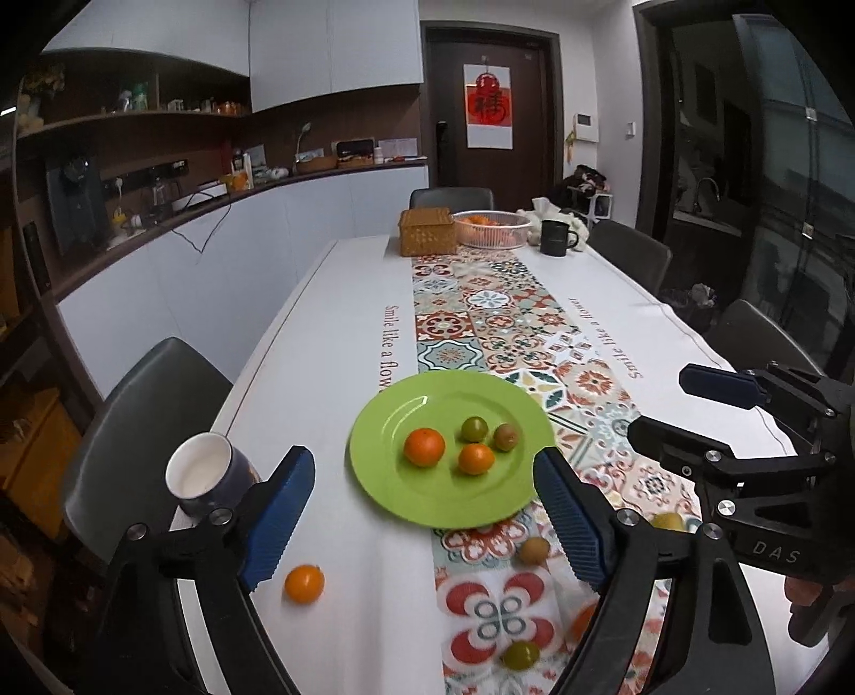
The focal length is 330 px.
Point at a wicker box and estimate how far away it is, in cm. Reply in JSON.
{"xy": [428, 232], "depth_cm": 84.8}
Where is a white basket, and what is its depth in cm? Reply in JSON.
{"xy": [508, 232], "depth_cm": 87.4}
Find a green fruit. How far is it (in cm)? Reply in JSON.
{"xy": [473, 430], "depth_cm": 33.9}
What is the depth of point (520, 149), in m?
1.943
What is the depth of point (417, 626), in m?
0.200
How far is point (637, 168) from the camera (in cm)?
139.2
